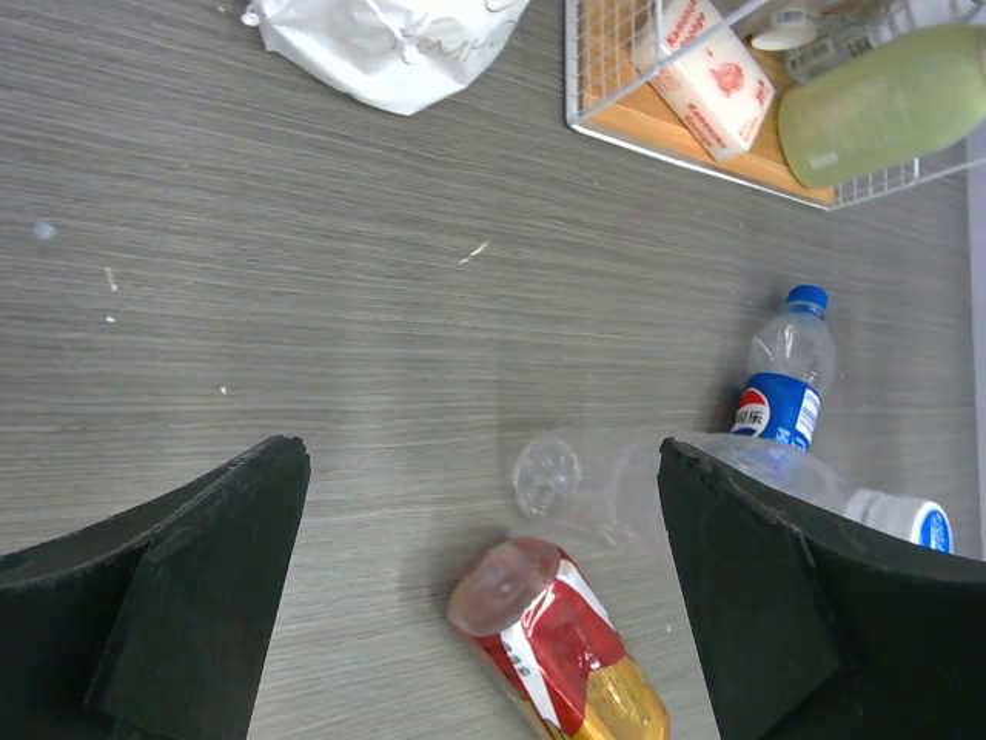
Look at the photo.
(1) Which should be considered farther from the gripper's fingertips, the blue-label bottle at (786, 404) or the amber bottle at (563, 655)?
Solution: blue-label bottle
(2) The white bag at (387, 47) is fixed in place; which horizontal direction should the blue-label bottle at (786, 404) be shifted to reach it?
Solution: left
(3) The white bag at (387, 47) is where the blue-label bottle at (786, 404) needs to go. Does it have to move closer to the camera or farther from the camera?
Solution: closer
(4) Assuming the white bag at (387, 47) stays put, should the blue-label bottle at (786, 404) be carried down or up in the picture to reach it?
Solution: up
